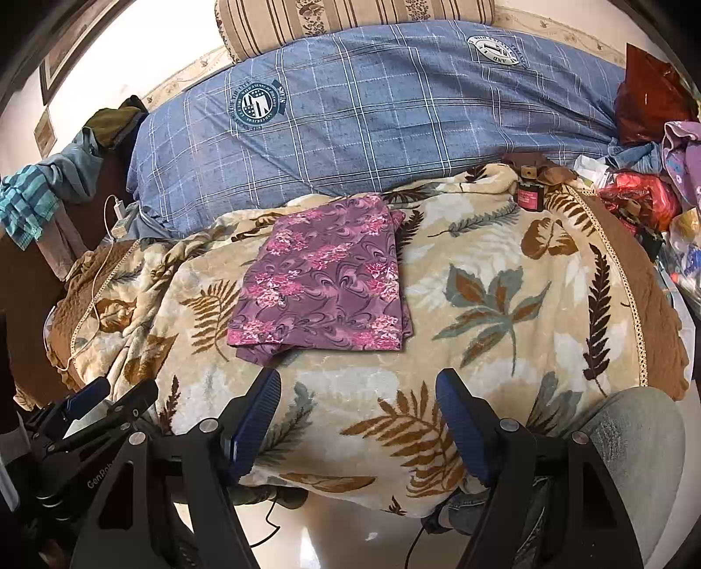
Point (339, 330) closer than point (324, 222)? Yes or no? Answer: yes
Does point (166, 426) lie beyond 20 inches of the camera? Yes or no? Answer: no
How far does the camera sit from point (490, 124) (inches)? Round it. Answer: 17
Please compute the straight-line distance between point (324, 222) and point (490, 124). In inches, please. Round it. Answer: 17
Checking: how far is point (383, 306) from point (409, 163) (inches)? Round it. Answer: 15
